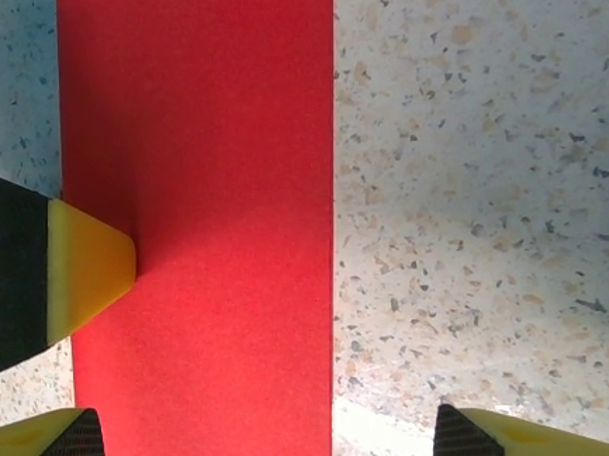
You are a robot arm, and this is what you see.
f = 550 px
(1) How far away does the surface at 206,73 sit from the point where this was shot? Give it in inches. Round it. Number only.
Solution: 6
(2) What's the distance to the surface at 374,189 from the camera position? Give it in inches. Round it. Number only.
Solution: 5
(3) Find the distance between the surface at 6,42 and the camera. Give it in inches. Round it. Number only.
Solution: 8
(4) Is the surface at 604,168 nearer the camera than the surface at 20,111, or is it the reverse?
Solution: surface at 604,168
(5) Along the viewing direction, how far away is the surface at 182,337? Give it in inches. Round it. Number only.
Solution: 7
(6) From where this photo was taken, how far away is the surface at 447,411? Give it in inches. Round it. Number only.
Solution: 4
